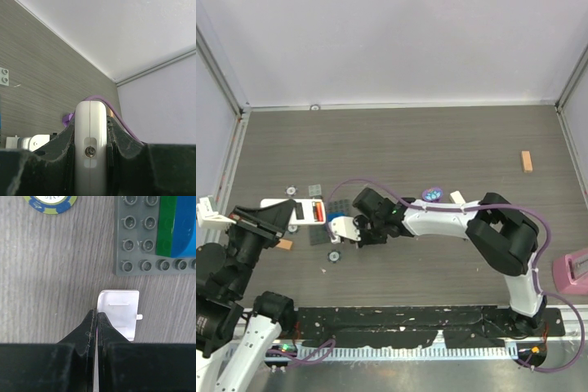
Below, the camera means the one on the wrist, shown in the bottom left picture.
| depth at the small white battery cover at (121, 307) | 5.7 inches |
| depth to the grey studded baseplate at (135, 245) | 5.3 inches |
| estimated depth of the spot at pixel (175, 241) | 4.5 inches |
